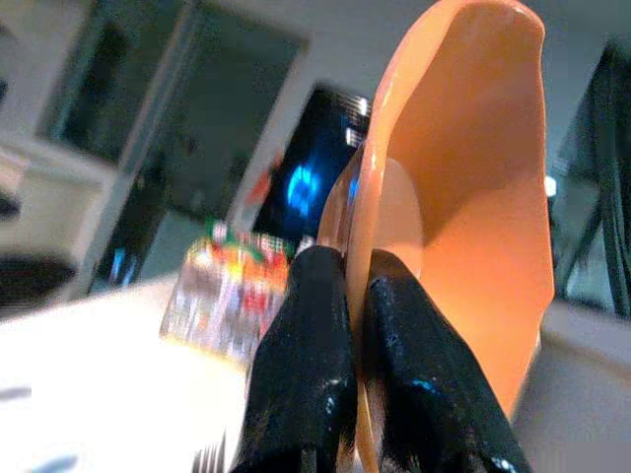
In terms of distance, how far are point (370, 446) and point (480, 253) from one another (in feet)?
0.38

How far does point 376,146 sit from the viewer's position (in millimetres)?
74

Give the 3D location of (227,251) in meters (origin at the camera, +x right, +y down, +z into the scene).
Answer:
(-0.122, 0.028, 0.562)

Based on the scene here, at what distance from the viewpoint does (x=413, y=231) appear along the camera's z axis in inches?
6.73

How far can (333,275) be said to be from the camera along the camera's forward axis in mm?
72

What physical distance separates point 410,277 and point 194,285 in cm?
46.8

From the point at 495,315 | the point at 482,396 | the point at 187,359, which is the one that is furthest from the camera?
the point at 187,359

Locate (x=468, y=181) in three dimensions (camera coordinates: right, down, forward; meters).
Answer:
(0.063, -0.020, 0.164)

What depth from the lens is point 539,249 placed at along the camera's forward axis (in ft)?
0.54

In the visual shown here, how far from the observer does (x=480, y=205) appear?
0.17m

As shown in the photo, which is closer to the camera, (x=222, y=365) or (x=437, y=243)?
(x=437, y=243)

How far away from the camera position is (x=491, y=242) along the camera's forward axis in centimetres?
16.8

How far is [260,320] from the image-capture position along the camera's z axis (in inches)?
19.95

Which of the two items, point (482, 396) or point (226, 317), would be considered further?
point (226, 317)

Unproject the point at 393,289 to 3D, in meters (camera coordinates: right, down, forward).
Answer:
(0.014, 0.010, 0.069)

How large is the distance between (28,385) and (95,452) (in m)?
0.09

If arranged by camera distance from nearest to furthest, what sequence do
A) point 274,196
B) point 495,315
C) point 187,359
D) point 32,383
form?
point 495,315
point 32,383
point 187,359
point 274,196

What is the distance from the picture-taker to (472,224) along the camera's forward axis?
17.0 cm

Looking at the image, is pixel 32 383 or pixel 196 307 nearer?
pixel 32 383

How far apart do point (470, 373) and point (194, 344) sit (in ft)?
1.61

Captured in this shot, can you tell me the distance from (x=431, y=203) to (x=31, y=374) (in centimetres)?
34.4

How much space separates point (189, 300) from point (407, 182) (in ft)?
1.33

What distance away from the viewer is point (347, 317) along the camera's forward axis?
65mm
